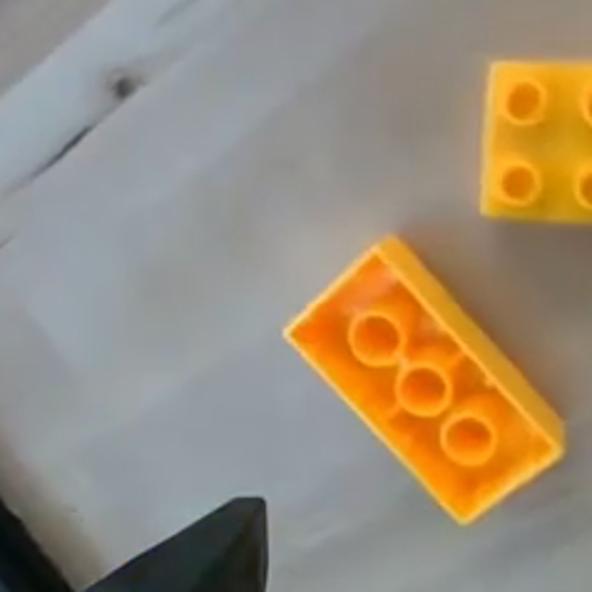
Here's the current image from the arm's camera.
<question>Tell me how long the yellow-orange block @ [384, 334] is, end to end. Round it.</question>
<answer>close to 6 centimetres</answer>
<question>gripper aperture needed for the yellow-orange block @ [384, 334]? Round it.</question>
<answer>That'd be about 3 centimetres.</answer>
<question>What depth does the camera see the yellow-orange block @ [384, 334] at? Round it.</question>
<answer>19 centimetres, roughly.</answer>
